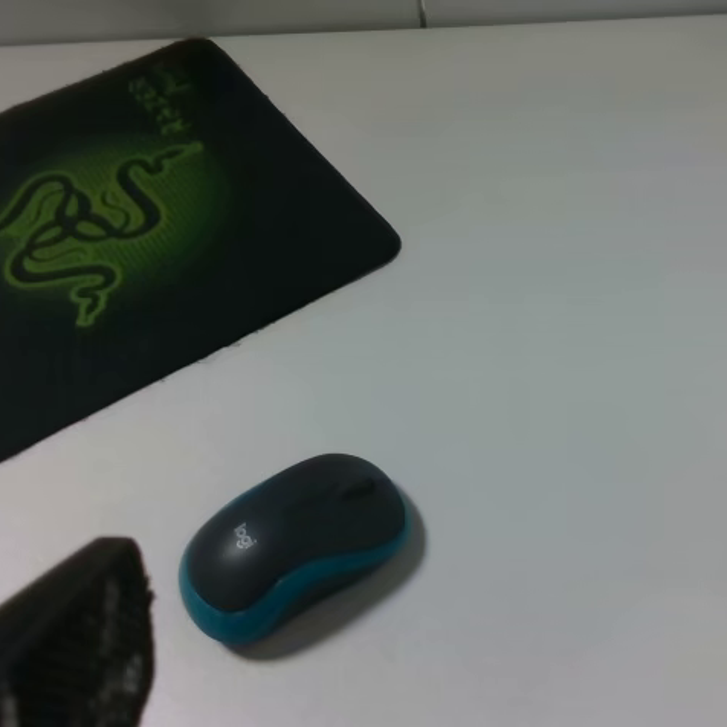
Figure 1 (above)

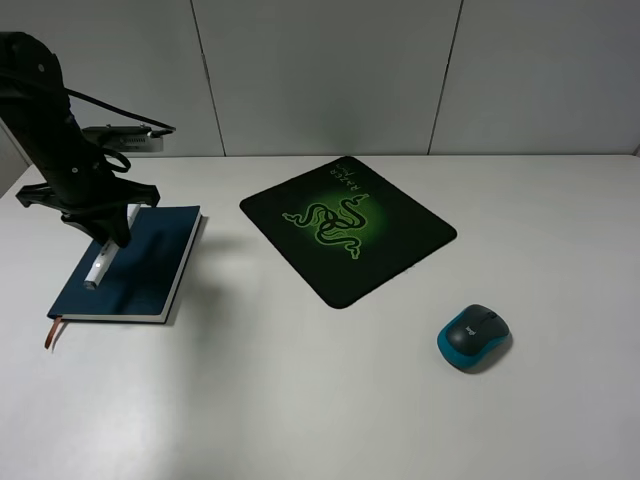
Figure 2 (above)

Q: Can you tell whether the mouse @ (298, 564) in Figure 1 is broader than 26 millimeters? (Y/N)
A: Y
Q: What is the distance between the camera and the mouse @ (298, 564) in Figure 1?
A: roughly 368 millimeters
